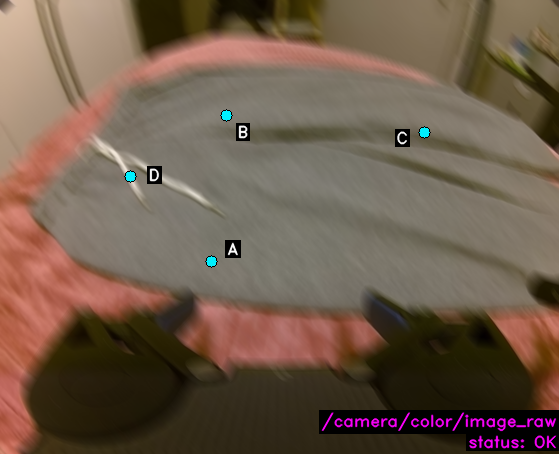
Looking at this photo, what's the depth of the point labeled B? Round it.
It's about 31cm away.
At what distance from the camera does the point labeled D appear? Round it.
Approximately 27cm.
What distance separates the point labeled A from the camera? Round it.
Looks like 22cm.
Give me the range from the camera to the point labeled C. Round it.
Roughly 31cm.
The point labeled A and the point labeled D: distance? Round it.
16cm
